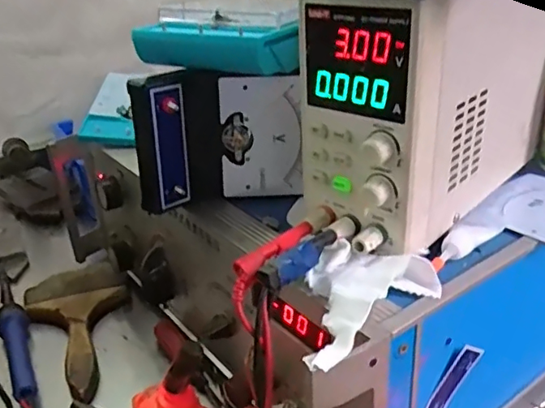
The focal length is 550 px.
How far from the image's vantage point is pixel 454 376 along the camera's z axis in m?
0.338

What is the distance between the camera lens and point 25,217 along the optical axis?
2.575 ft

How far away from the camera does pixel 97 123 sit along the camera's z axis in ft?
1.807

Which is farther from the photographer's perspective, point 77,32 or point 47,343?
point 77,32

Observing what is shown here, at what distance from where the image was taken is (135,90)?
1.222 feet

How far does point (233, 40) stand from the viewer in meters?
0.352

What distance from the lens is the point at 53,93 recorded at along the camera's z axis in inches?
33.89

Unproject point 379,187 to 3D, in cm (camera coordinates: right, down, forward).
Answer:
(5.9, -0.9, 30.4)

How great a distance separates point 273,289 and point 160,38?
0.199 meters

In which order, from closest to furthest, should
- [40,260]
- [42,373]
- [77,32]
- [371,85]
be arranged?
[371,85] → [42,373] → [40,260] → [77,32]

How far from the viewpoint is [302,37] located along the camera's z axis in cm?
31.3

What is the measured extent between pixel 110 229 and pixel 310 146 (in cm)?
35.1

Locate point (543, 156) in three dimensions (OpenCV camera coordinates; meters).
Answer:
(0.219, -0.038, 0.442)

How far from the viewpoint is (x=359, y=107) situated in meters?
0.304

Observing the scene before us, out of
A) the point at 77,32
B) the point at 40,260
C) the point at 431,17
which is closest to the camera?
the point at 431,17

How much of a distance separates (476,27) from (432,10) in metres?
0.055

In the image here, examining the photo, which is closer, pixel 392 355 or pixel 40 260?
pixel 392 355

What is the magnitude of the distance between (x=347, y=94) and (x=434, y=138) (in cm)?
5.3

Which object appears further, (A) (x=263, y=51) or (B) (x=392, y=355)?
(A) (x=263, y=51)

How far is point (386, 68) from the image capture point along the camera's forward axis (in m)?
0.285

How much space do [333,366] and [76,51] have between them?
762 mm

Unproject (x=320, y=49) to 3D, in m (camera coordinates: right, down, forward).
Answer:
(0.027, -0.086, 0.307)

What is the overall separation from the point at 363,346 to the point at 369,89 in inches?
5.30
